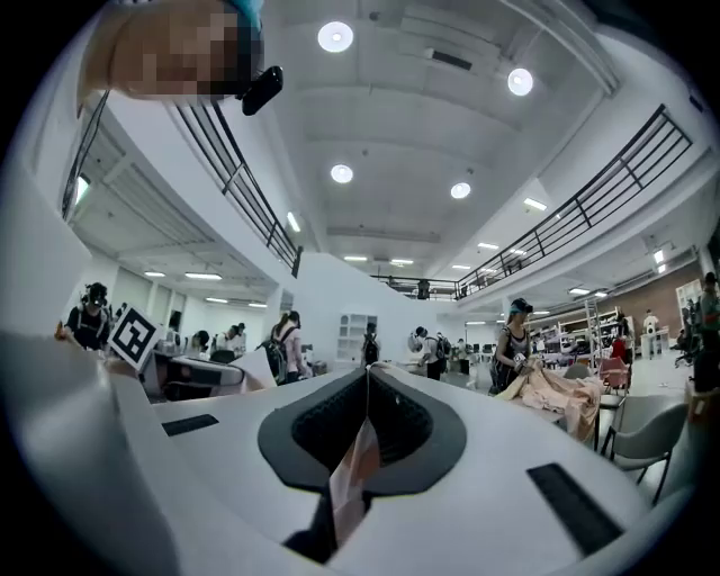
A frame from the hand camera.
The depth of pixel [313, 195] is 516.7 centimetres.
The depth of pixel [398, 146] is 371.5 centimetres.
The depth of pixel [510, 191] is 346.4 centimetres.
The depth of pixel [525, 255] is 363.2 centimetres.
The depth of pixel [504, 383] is 138.0 centimetres.
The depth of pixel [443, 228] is 674.4 centimetres.
